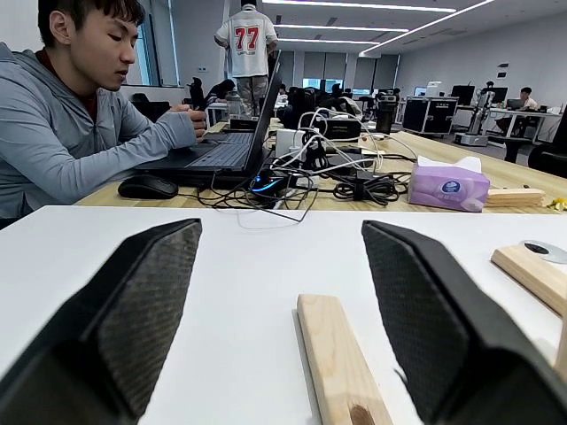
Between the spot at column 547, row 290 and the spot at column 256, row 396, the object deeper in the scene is the spot at column 547, row 290.
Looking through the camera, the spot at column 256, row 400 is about 17.3 cm away.
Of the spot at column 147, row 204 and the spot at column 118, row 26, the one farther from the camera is the spot at column 118, row 26.
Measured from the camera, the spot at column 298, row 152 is 61.5 cm away.
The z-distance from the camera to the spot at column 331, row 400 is 15.4 cm.
